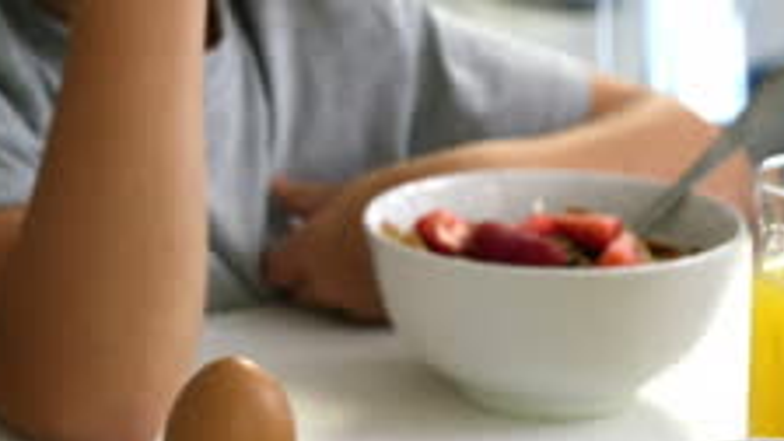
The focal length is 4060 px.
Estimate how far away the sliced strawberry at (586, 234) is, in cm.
162.5
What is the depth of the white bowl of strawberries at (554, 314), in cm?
159.4
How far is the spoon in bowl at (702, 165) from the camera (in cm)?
167.0
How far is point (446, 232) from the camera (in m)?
1.632
